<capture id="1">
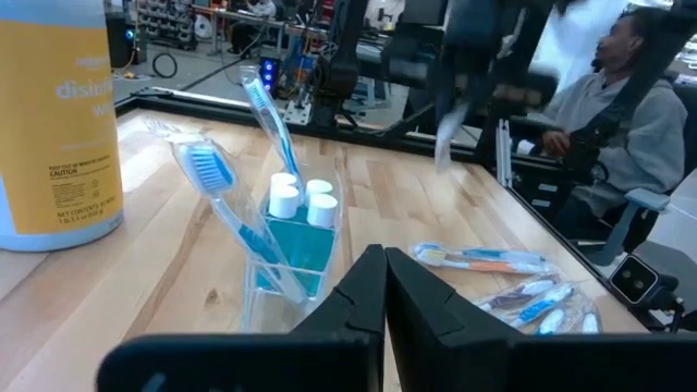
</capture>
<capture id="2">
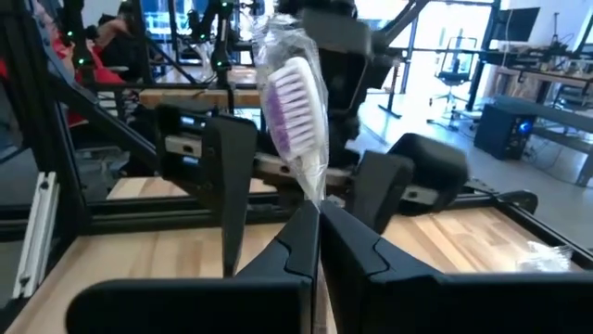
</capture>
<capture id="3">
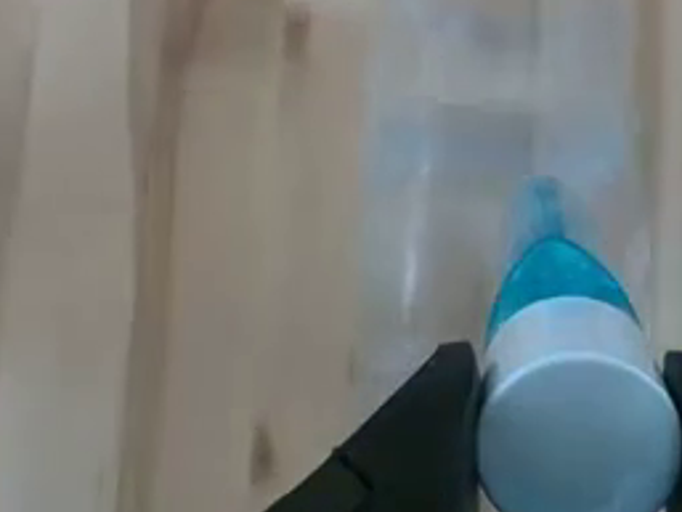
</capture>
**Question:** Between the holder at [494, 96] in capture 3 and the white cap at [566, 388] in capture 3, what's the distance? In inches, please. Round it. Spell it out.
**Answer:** nine inches

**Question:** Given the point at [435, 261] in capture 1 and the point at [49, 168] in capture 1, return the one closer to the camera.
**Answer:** the point at [49, 168] in capture 1

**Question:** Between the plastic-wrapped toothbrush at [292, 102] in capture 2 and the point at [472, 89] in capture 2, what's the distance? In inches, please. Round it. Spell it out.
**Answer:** one hundred seventy-five inches

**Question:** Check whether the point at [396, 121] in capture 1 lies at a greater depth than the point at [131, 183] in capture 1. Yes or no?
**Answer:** yes

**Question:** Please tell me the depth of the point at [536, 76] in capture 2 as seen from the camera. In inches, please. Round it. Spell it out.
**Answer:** one hundred twelve inches

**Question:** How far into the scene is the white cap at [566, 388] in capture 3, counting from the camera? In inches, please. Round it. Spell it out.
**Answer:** three inches

